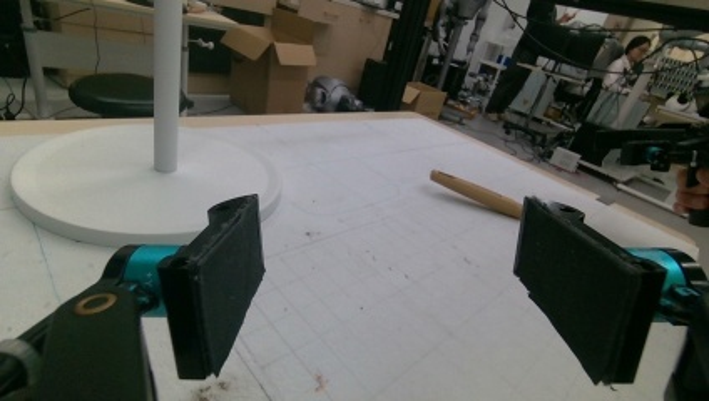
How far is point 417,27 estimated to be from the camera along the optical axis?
144.0 cm

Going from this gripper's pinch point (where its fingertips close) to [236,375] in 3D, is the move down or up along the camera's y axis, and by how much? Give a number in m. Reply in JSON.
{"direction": "down", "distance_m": 0.084}

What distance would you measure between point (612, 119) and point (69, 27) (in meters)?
3.865

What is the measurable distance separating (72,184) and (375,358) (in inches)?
10.40

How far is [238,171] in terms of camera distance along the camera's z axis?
36.2cm

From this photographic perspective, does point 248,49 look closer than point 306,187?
No

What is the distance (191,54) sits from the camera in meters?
2.400

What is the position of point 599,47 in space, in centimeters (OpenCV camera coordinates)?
(215.1, -134.3, 316.1)

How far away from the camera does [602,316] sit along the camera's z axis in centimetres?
6.9

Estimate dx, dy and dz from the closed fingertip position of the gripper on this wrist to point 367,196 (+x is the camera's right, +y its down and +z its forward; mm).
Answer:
(4, -12, 289)

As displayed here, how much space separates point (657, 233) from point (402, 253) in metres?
0.438

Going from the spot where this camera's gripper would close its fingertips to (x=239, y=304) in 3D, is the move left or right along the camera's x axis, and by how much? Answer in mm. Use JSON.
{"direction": "left", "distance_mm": 36}

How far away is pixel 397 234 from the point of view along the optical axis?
13.59 inches

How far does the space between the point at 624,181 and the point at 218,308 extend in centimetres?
368.8

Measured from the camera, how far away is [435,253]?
333 millimetres

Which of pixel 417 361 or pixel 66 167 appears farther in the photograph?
pixel 66 167

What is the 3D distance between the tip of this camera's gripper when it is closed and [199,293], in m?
0.062

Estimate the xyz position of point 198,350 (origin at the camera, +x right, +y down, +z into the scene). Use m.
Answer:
(-0.030, 0.028, 0.068)

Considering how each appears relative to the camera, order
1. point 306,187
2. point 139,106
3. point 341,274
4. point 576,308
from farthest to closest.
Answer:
point 139,106 → point 306,187 → point 341,274 → point 576,308

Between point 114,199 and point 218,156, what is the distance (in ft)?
0.394

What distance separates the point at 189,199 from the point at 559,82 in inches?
161.03

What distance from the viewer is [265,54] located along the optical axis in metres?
2.144

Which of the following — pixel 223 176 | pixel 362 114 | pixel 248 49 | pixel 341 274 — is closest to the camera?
pixel 341 274

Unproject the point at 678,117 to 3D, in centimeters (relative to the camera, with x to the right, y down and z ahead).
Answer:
(236.2, -60.3, 263.0)

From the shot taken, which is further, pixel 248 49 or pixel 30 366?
pixel 248 49

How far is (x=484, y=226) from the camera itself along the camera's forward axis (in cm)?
40.3

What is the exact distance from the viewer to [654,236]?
0.503 meters
